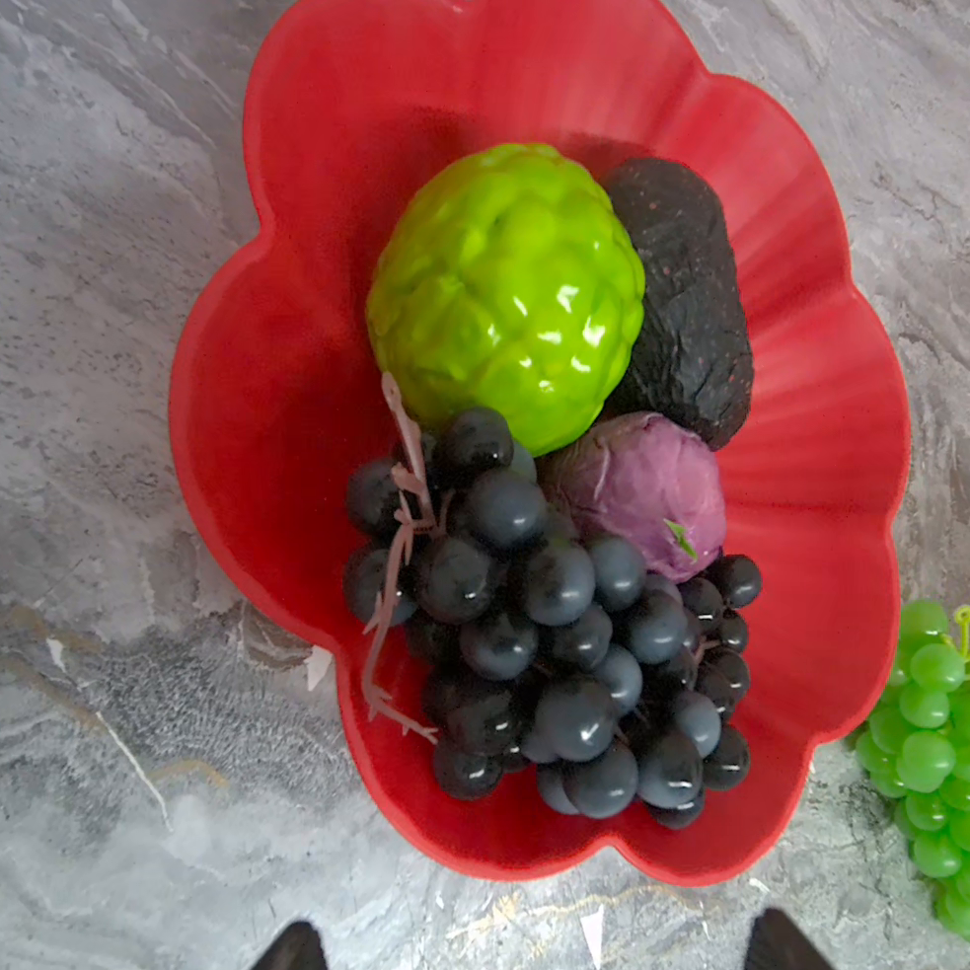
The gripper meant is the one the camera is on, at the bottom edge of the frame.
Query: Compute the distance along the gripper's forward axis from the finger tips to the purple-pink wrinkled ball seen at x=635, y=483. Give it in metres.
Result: The purple-pink wrinkled ball seen at x=635, y=483: 0.117 m.
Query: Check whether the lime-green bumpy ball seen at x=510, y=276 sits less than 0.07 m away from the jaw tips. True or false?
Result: false
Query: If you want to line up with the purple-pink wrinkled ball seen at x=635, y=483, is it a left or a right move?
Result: right
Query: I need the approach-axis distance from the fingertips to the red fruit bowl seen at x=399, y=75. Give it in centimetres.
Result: Approx. 14.7 cm.
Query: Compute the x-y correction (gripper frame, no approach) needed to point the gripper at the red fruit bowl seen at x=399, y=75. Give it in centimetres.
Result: It's 3.2 cm left and 11.8 cm up.
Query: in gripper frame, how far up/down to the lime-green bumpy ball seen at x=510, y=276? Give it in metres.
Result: It's 0.076 m up.
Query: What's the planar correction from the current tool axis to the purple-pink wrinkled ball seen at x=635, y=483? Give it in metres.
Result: You'd move 0.031 m right and 0.025 m up.
